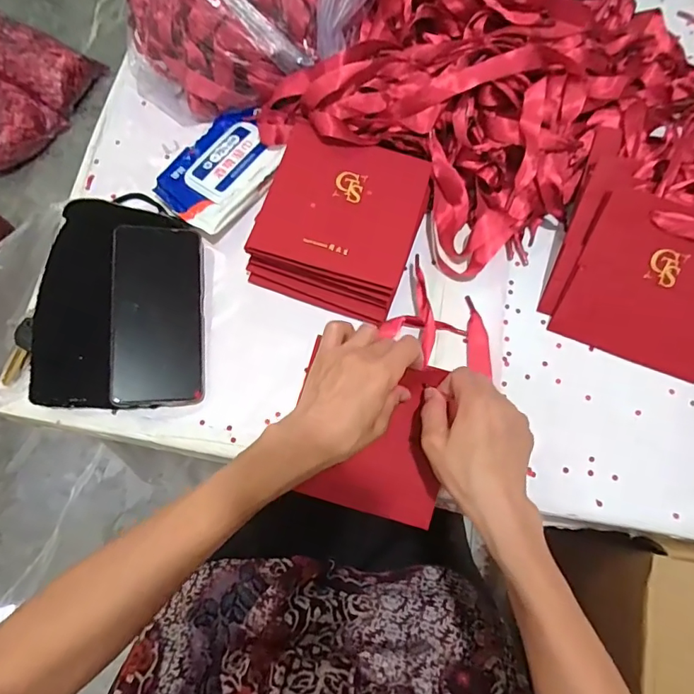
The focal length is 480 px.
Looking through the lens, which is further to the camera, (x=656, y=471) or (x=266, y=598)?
(x=266, y=598)

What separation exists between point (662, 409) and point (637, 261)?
0.451 feet

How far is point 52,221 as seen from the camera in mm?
492

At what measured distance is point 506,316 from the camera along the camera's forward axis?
468mm

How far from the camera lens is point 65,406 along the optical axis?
17.05 inches

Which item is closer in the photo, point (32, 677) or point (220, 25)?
point (32, 677)

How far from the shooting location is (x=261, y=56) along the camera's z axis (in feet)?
1.53

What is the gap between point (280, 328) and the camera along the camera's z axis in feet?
1.61

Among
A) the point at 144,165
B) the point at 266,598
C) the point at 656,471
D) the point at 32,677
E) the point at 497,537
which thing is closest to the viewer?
the point at 32,677

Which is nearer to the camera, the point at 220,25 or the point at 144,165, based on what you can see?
the point at 220,25

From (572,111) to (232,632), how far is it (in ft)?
1.93

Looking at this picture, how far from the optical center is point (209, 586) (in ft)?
1.60

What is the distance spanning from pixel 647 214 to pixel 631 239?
0.078 feet

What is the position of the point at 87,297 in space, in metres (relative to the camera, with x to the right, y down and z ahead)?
(-0.226, -0.044, 0.421)

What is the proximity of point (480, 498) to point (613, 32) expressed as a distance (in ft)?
1.70

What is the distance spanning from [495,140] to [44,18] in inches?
69.88

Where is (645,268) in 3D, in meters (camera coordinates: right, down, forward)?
(0.269, -0.071, 0.434)

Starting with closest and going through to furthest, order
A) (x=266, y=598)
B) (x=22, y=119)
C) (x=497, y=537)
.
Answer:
(x=497, y=537)
(x=266, y=598)
(x=22, y=119)

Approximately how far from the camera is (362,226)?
1.458 ft

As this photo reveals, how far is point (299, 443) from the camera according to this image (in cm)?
34.5

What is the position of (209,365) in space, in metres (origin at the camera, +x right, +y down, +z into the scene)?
(-0.129, 0.018, 0.452)

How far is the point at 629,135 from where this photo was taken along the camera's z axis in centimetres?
46.7

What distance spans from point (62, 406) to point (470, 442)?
1.172 ft
